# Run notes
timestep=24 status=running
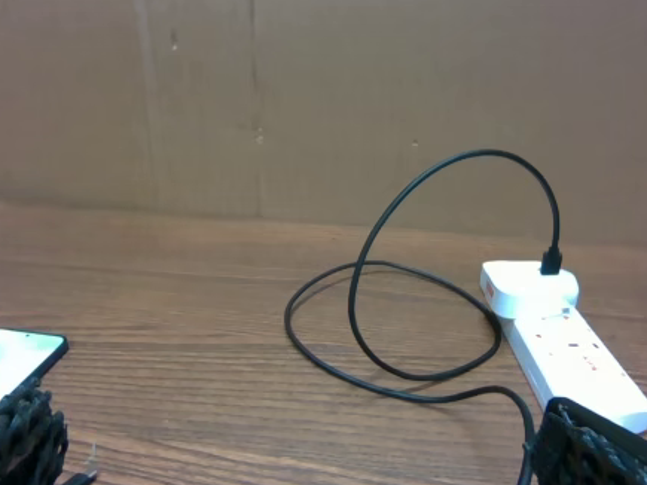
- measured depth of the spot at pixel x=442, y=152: 585mm
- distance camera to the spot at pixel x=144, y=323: 432mm
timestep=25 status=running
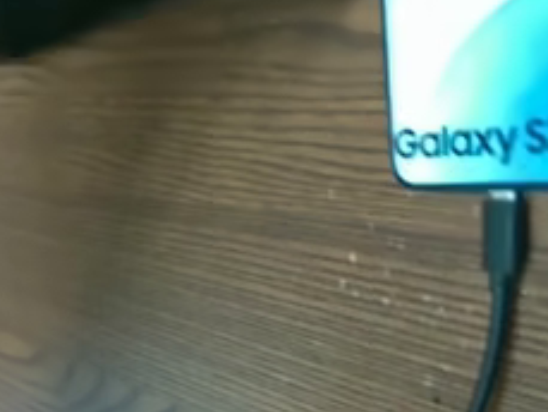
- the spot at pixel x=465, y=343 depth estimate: 230mm
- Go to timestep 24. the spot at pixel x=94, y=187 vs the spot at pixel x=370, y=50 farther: the spot at pixel x=94, y=187
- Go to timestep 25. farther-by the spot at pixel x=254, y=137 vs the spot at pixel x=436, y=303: 58mm
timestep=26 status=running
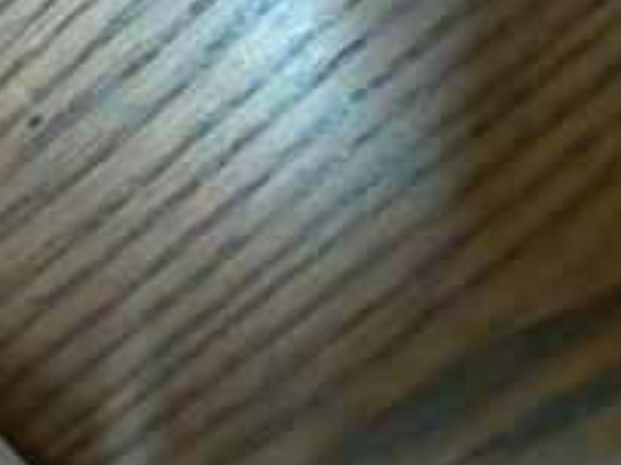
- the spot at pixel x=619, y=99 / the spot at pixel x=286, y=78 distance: 35mm
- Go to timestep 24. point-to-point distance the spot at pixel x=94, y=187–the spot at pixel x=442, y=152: 478mm
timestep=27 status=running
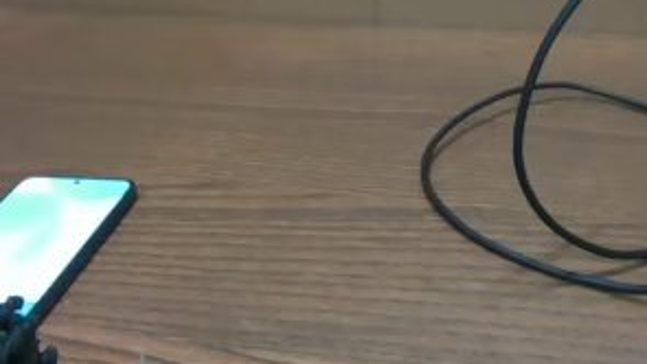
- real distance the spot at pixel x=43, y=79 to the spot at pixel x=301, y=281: 340mm
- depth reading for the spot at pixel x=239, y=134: 495mm
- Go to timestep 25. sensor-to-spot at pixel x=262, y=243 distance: 296mm
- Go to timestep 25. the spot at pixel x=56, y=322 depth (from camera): 430mm
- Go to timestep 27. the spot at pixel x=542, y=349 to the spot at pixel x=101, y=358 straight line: 196mm
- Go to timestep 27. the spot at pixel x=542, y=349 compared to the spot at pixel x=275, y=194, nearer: the spot at pixel x=542, y=349
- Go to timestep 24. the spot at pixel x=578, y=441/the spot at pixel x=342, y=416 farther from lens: the spot at pixel x=342, y=416
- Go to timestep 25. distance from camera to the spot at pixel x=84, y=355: 410mm
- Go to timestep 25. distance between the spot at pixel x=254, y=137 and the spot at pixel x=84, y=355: 178mm
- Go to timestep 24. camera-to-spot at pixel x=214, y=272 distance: 517mm
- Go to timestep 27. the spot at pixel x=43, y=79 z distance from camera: 598mm
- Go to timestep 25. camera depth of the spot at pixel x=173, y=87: 329mm
